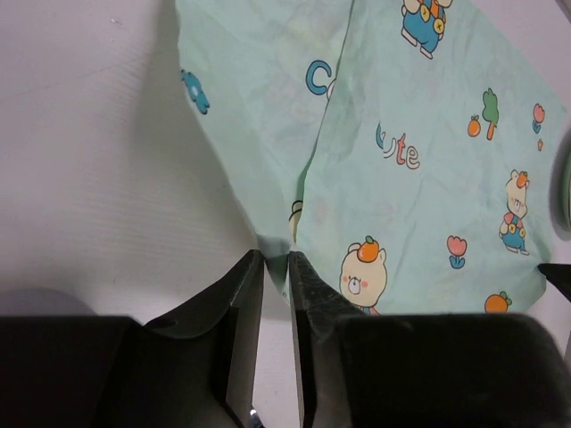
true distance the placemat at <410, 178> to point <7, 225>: 0.322 meters
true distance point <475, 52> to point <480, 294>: 0.298 meters
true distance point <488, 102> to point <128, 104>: 0.397 meters
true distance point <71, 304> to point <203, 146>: 0.126 meters
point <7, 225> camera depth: 0.183 meters
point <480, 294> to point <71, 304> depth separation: 0.251 meters
